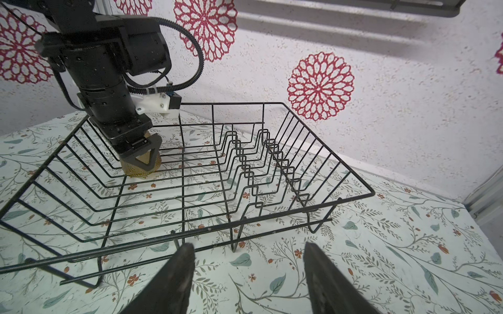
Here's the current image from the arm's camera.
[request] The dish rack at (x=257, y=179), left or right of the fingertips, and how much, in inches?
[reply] 0.7 right
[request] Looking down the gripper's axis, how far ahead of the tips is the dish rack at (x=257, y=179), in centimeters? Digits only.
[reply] 29.1
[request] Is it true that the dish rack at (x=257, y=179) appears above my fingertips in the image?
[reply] yes
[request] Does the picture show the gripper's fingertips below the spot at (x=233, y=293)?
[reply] no
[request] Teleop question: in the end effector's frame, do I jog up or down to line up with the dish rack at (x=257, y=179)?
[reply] down
